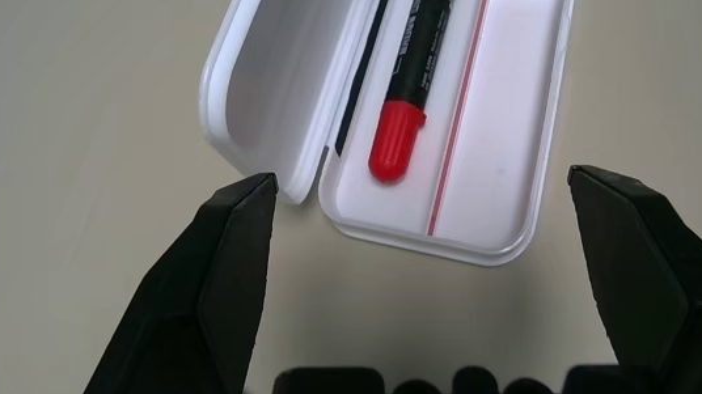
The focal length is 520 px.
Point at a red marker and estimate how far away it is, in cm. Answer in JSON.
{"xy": [400, 123], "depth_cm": 21.6}
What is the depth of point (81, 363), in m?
0.21
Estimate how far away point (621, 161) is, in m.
0.21
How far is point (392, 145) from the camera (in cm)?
21.4
